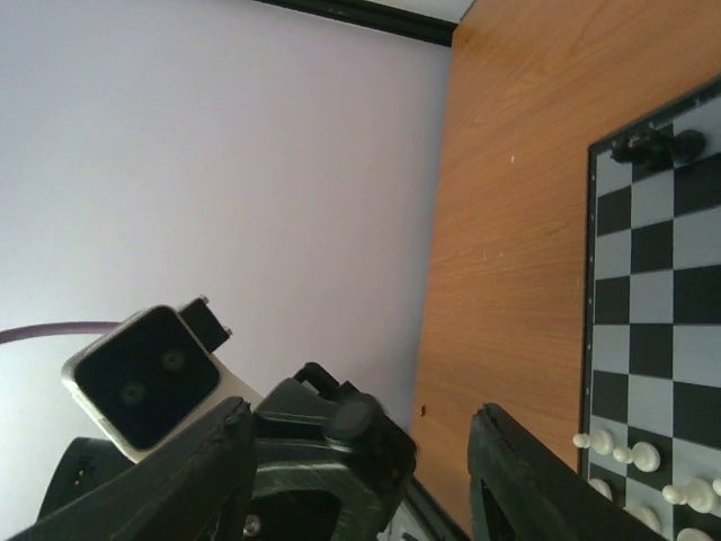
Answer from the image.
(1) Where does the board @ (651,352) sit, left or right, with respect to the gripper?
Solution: right
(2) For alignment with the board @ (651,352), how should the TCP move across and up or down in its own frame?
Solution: right 17.5 cm; down 9.6 cm
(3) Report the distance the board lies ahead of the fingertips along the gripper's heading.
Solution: around 14.5 cm
